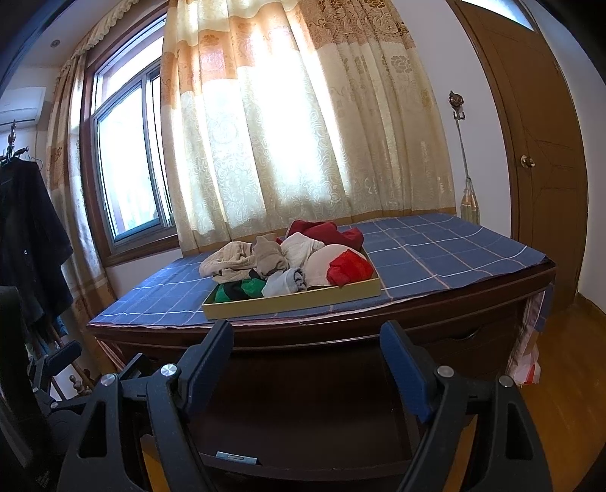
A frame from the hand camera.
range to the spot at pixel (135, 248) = 103.4 cm
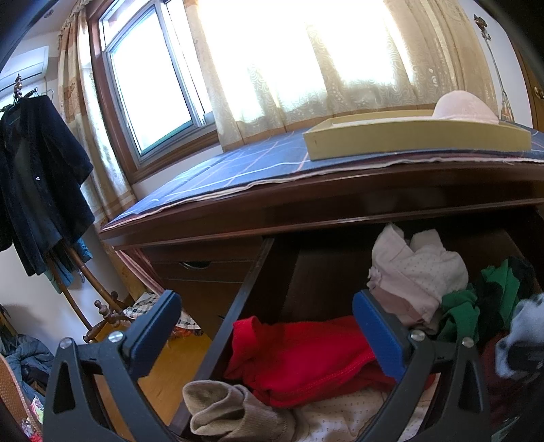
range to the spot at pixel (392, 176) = 14.5 cm
